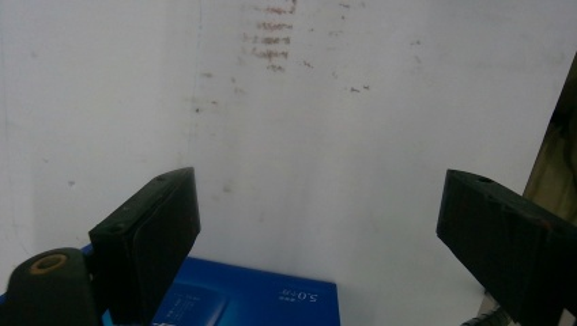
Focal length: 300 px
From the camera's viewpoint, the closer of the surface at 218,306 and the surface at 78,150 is the surface at 218,306.
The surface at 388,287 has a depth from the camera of 28.1 cm.
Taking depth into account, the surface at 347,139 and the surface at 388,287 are 14.9 cm apart.
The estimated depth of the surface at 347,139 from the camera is 25.6 cm.
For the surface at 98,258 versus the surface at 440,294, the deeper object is the surface at 440,294.
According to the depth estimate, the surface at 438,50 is 23.6 cm from the camera.
